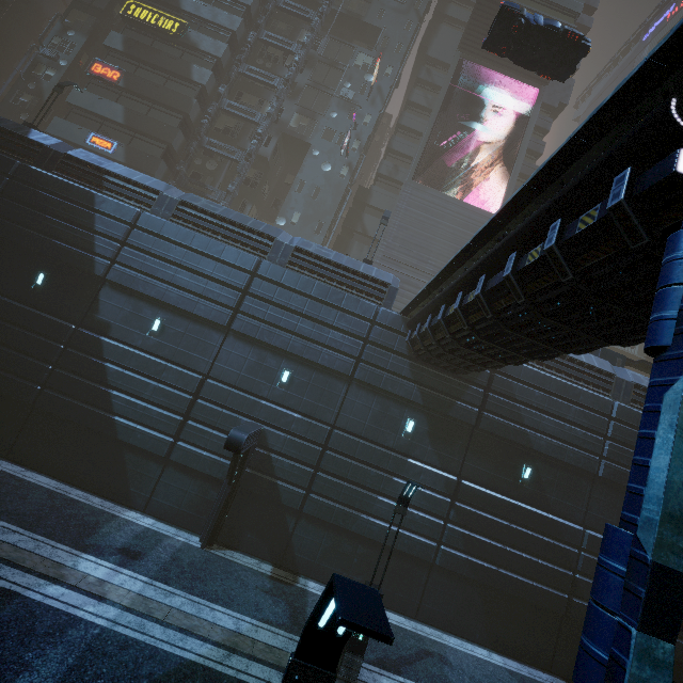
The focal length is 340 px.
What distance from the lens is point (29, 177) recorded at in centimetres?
1574

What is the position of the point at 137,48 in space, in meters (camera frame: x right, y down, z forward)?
(-16.89, -24.21, 28.22)

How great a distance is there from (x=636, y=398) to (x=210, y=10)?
1673 inches

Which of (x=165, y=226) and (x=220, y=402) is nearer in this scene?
(x=220, y=402)

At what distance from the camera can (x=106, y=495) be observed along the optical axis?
13953mm

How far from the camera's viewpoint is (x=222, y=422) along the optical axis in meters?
14.6

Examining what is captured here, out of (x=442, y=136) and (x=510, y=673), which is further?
(x=442, y=136)

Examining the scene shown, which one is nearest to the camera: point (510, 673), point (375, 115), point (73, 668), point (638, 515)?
point (638, 515)

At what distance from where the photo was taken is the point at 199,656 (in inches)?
329

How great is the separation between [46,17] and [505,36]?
5118 cm

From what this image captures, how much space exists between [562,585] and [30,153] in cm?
3124

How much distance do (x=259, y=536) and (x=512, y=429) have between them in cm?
1197

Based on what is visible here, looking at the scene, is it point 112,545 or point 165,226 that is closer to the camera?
point 112,545

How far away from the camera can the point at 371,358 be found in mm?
15578

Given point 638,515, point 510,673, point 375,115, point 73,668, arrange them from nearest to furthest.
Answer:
point 638,515
point 73,668
point 510,673
point 375,115

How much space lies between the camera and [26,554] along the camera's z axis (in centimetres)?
938

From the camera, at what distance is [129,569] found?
10.4 metres

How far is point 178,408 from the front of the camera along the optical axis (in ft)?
47.7

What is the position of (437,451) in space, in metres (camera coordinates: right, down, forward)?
(4.28, 4.95, 15.30)

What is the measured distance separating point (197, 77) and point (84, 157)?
1710 cm

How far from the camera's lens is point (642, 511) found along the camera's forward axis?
2.84m

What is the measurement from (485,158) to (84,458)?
5457cm

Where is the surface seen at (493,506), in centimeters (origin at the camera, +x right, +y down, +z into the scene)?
(663, 719, 1488)
